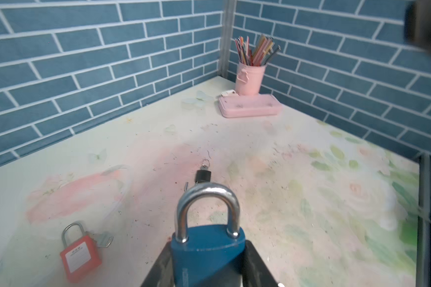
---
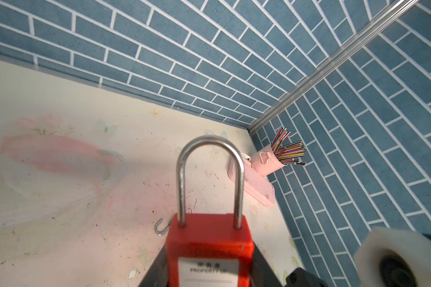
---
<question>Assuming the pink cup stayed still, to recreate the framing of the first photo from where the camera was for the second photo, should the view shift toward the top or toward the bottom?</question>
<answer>toward the bottom</answer>
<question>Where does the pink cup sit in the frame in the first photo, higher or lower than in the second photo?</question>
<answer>higher</answer>
